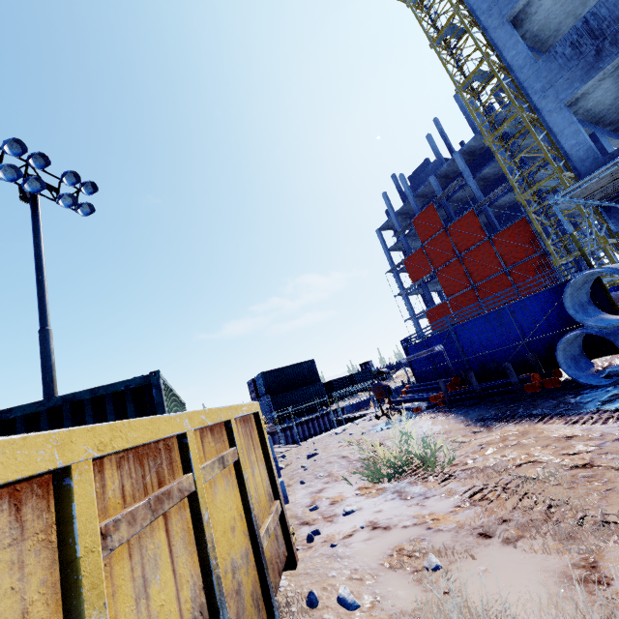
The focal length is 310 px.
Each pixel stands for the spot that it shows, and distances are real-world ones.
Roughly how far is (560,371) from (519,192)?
733 inches

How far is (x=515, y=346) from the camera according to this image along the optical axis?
899 cm

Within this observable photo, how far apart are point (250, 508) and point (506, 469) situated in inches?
138

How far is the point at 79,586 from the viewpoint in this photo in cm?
87

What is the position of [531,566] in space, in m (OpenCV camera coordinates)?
(1.71, 1.98, 2.38)

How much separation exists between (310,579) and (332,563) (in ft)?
1.02

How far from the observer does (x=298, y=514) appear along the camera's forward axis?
15.8 feet

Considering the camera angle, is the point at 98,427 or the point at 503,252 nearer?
the point at 98,427

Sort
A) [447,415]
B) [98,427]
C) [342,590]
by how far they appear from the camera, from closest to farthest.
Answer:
[98,427], [342,590], [447,415]

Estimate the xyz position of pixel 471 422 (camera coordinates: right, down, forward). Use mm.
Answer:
(3717, 2585, 7102)

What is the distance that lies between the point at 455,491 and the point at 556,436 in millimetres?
1895

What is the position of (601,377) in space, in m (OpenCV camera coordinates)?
(6.25, 1.46, 6.63)

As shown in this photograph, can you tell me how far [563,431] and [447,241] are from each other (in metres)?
37.6

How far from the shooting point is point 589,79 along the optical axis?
9250mm

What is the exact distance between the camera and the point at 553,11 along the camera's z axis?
460 inches

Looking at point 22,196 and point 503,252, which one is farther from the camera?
point 503,252

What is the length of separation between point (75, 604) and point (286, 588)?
2541 millimetres

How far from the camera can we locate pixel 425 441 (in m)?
5.14

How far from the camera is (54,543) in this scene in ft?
2.93

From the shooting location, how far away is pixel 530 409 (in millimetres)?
6633

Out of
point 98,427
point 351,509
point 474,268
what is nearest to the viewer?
point 98,427

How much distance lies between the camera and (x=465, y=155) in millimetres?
38625

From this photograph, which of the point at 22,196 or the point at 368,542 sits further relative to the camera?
the point at 22,196
